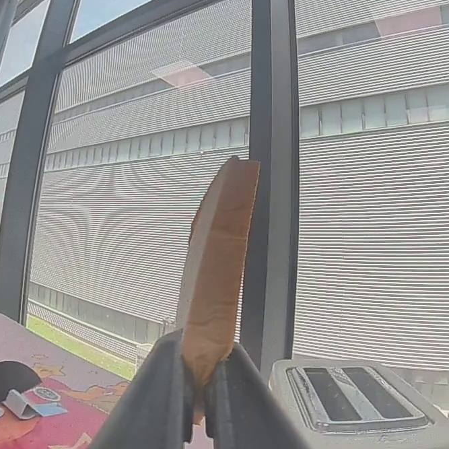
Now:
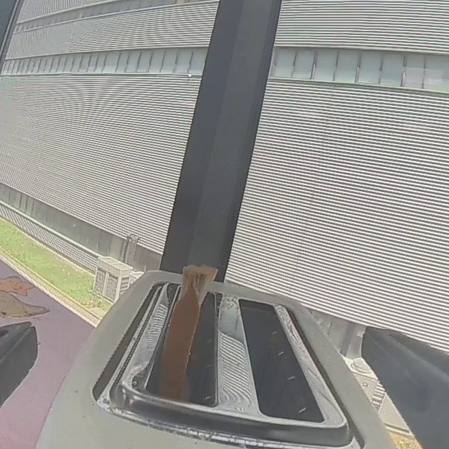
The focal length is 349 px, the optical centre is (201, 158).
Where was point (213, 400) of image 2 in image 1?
[359, 417]
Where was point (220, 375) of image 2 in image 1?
[356, 408]
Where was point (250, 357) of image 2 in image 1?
[365, 396]
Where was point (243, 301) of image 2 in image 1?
[344, 368]
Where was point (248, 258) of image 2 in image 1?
[314, 329]
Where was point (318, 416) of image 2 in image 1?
[409, 414]
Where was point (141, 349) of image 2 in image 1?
[309, 405]
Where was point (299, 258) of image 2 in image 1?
[357, 322]
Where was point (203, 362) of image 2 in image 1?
[343, 404]
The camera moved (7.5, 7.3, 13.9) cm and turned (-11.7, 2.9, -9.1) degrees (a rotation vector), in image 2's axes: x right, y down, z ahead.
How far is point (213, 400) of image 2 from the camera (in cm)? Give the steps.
Same point in image 1: (359, 417)
Lens distortion: too large to triangulate
Depth ≈ 11.8 cm
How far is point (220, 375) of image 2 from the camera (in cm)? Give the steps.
Same point in image 1: (356, 408)
Lens distortion: too large to triangulate
Depth ≈ 13.7 cm
